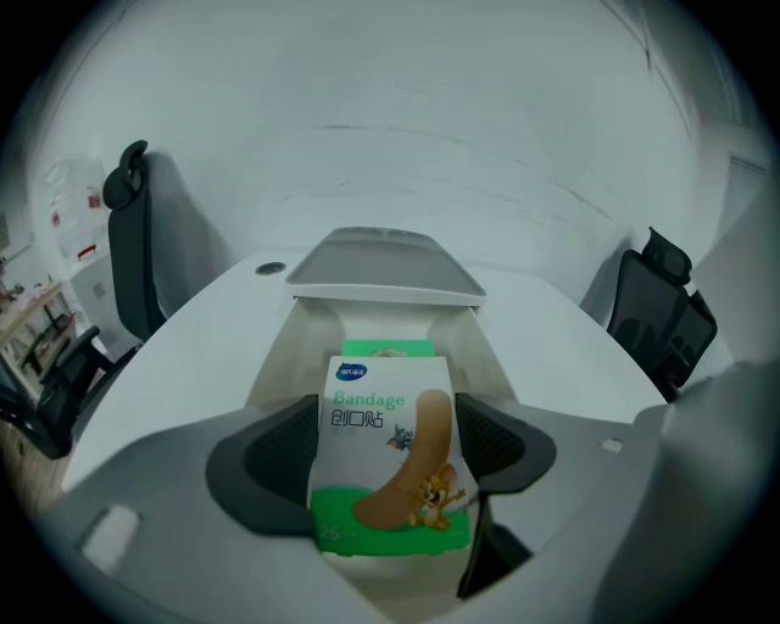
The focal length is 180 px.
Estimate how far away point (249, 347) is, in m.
0.20
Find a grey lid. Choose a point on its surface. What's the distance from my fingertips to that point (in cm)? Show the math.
Where the fingertips would meet: pixel (402, 392), depth: about 11.0 cm
Grey lid: pixel (356, 263), depth: about 20.1 cm
Forward = object depth - fingertip depth = 20.1 - 11.0 = 9.1 cm
Right of the fingertips: about -4.5 cm
Down from the fingertips: about -10.3 cm
Distance = sqrt(forward^2 + right^2 + down^2) = sqrt(9.1^2 + (-4.5)^2 + (-10.3)^2) = 14.5 cm
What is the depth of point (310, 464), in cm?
6.8
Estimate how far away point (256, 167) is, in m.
0.33
